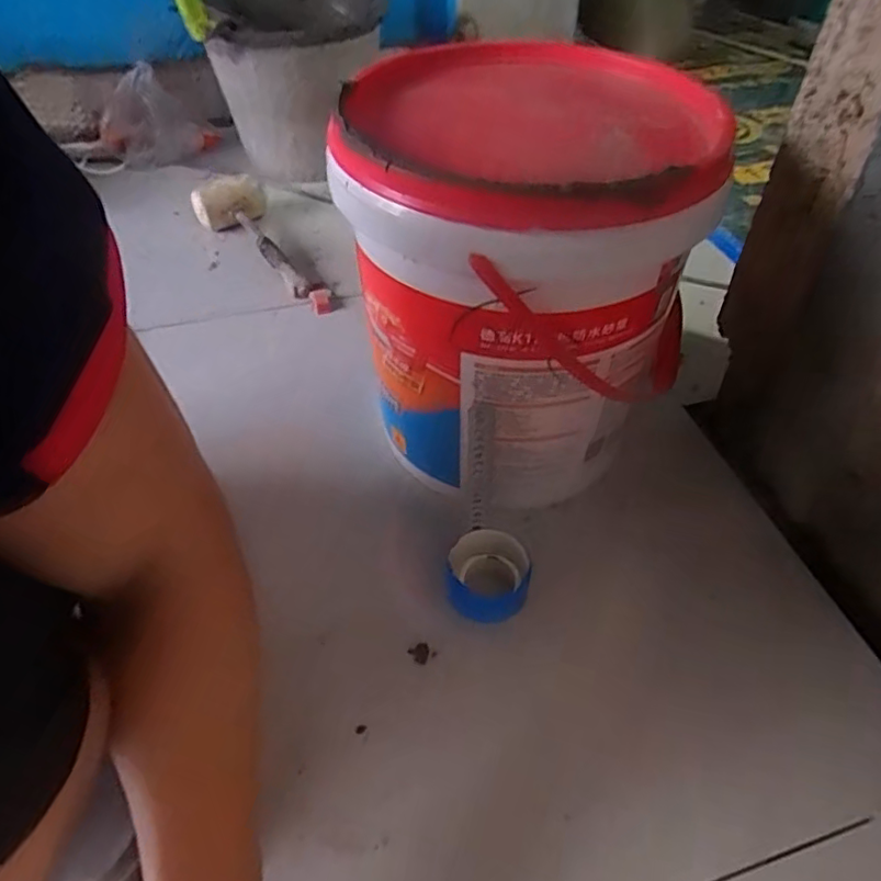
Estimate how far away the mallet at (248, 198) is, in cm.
93.7
